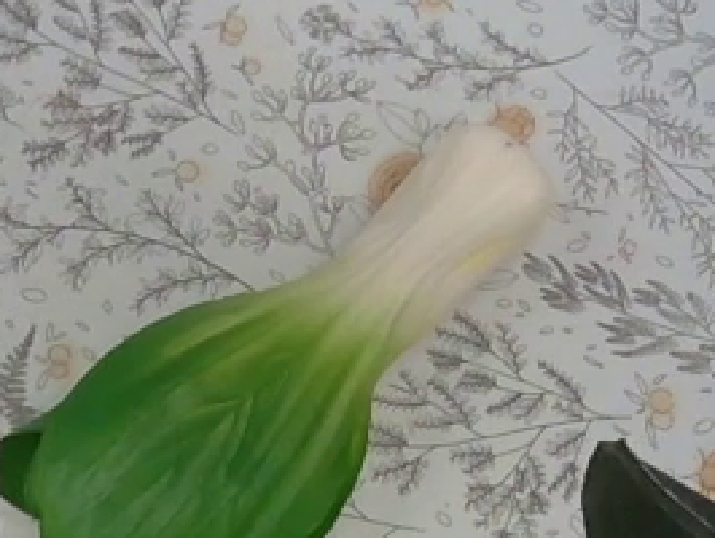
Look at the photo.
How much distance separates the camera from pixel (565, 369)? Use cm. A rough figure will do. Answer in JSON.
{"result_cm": 45}
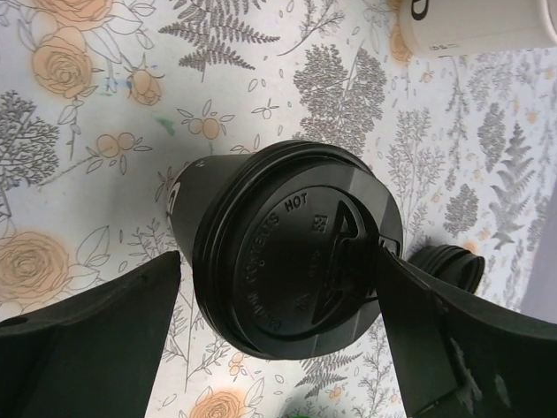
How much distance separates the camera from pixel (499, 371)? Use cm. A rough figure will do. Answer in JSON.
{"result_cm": 6}
